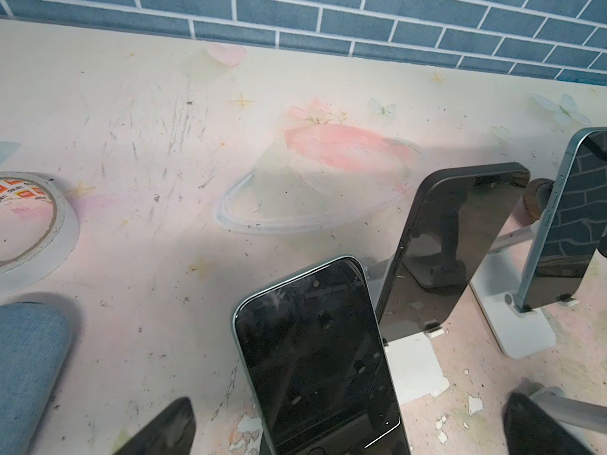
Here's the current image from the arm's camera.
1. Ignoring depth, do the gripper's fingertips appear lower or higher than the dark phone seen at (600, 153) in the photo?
lower
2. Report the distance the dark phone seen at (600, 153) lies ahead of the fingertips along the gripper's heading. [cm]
15.7cm
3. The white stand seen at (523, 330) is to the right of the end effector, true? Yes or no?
yes
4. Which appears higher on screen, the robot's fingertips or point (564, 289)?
point (564, 289)
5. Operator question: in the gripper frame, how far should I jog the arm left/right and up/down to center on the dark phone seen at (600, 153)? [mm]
right 182mm; up 32mm
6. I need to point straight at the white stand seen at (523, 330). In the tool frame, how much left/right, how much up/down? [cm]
right 18.3cm; down 14.5cm
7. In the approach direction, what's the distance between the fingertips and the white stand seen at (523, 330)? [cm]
17.9cm
